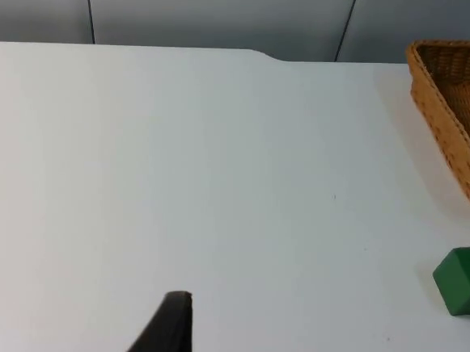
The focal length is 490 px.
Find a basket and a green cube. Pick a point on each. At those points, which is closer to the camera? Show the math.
Basket: at (441, 64), depth ≈ 72.8 cm
Green cube: at (453, 273), depth ≈ 49.3 cm
Compare the depths: 49.3 < 72.8
Closer to the camera: green cube
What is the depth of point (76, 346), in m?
0.449
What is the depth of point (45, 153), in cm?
59.9
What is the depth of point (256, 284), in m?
0.504
